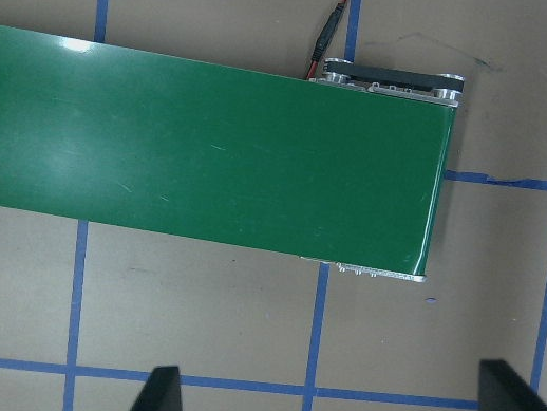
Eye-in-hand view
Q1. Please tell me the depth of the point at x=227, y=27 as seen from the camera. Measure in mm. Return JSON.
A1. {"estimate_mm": 472}

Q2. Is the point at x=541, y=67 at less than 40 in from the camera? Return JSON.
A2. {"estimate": true}

